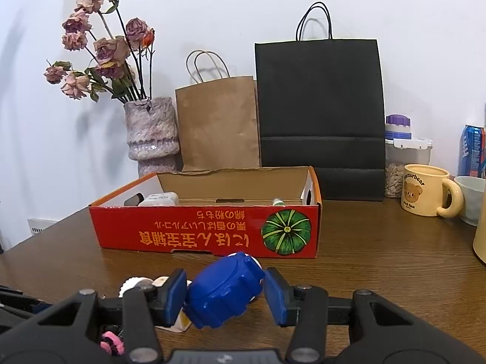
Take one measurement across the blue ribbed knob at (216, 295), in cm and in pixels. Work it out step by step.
True size ≈ 4.3 cm
Endpoints: (188, 316), (258, 265)
Apparent size = √((258 − 188)² + (316 − 265)²) = 87 px
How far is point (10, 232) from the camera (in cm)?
128.3
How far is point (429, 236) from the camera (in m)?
0.331
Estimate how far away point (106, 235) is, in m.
0.391
